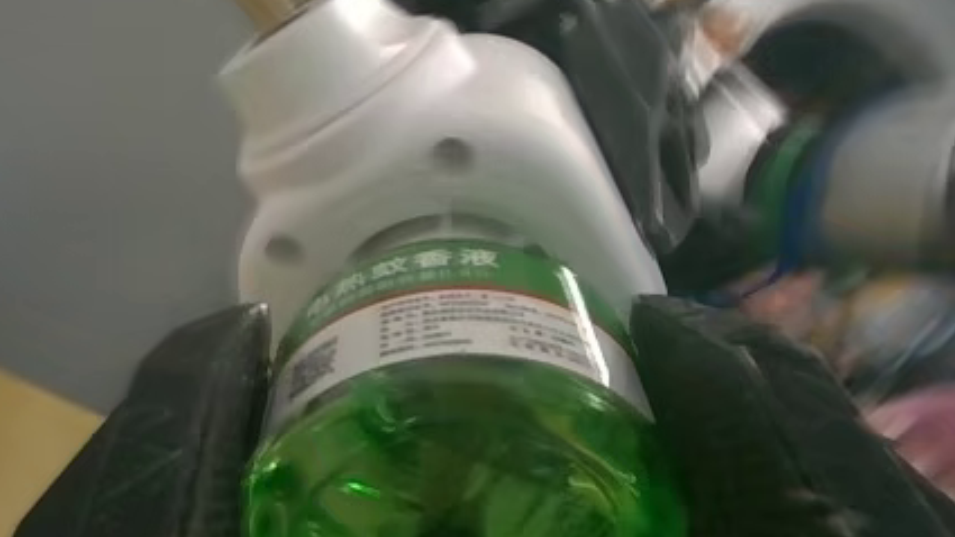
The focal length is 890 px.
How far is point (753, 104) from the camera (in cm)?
31.1
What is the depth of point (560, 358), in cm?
8.1
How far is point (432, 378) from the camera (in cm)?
7.8
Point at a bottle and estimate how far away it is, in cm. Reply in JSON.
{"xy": [466, 513], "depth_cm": 8.6}
